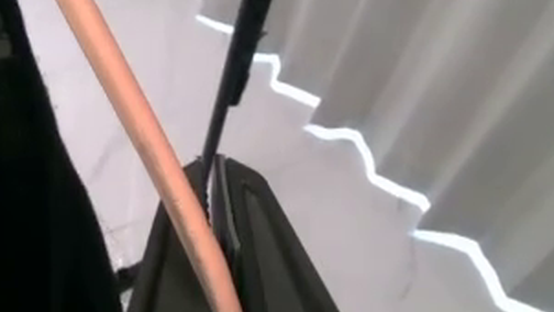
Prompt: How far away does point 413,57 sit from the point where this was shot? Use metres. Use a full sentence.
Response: The distance between the camera and point 413,57 comes out to 1.48 meters.

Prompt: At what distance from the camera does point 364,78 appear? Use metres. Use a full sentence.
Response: Point 364,78 appears at a camera distance of 1.59 meters.

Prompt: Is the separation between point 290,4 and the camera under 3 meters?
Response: Yes

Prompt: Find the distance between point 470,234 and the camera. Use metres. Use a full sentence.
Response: Seen from the camera, point 470,234 lies at a depth of 1.49 meters.

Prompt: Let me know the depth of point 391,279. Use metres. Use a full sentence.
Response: Looking through the camera, point 391,279 is about 1.43 meters away.

